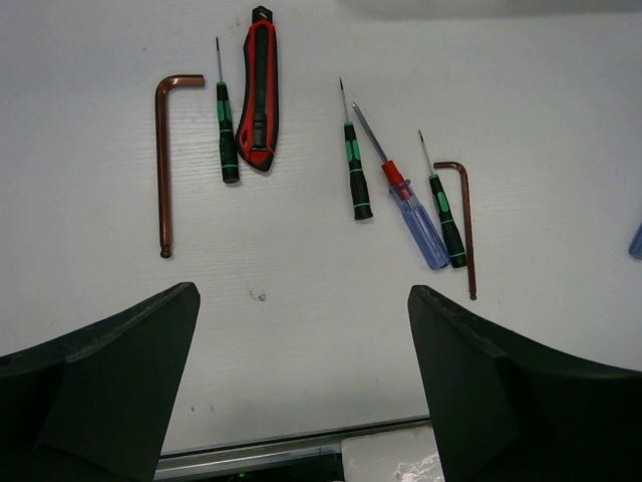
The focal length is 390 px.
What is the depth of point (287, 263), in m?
0.39
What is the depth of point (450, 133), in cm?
40.9
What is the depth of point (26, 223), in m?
0.36
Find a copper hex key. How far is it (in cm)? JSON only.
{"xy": [182, 80], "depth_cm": 37.8}
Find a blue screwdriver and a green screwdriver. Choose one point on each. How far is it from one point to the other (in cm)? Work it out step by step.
Blue screwdriver: pixel (419, 225), depth ≈ 39.0 cm
Green screwdriver: pixel (451, 233), depth ≈ 39.3 cm
Gap in the image plane ≈ 3.4 cm
Depth gap = 39.3 − 39.0 = 0.3 cm
Straight-line distance = √(gap in the image plane² + depth gap²) = √(3.4² + 0.3²) = 3.4 cm
